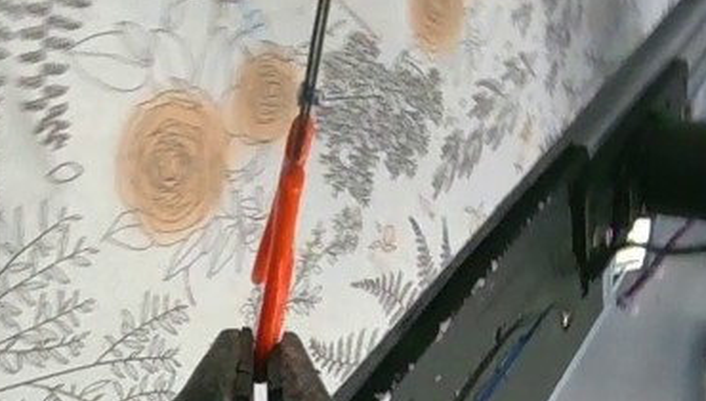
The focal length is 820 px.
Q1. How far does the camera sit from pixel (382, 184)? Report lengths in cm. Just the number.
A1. 30.6

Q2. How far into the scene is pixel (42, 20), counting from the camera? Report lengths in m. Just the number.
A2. 0.178

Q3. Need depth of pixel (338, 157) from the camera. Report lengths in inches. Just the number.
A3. 11.0

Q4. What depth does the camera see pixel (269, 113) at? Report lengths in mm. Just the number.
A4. 248

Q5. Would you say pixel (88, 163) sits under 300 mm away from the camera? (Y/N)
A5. Y

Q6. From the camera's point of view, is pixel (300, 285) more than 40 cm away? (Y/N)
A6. N

